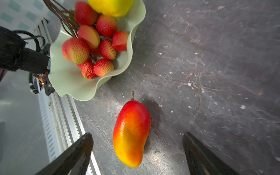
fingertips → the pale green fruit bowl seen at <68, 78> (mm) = 194
